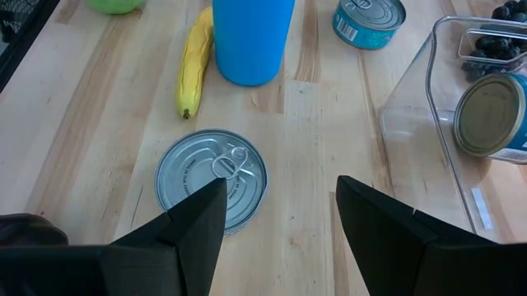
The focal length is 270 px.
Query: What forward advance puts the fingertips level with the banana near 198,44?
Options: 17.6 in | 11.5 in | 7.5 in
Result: 7.5 in
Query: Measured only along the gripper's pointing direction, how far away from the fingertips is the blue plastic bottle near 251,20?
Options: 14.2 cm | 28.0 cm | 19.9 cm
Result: 14.2 cm
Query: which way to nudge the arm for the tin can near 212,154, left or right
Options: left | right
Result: left
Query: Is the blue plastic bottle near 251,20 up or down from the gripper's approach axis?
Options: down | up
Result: up
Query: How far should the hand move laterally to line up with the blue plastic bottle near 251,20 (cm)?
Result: 1.9 cm left
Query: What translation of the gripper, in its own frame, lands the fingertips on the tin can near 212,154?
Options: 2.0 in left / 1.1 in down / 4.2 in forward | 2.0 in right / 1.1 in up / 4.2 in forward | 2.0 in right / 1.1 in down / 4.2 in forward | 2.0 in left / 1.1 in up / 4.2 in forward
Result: 2.0 in left / 1.1 in down / 4.2 in forward
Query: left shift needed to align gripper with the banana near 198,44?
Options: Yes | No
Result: Yes
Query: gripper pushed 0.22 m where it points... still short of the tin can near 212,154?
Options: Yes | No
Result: No
